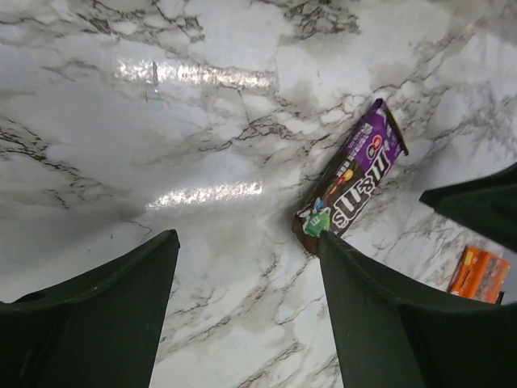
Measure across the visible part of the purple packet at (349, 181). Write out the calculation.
Real span ≈ 12.2 cm
Opposite edges: (302, 242), (395, 122)
Span in the image = √((395 − 302)² + (242 − 122)²) = 152 px
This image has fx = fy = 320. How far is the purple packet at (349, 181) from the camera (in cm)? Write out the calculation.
Distance = focal length × real span ÷ span in the image = 320 × 12.2 ÷ 152 = 25.7 cm
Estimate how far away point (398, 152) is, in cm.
27.1
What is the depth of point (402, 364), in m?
0.064
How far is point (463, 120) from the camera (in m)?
0.355
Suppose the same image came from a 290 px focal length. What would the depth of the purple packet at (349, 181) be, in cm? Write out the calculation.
Distance = focal length × real span ÷ span in the image = 290 × 12.2 ÷ 152 = 23.3 cm
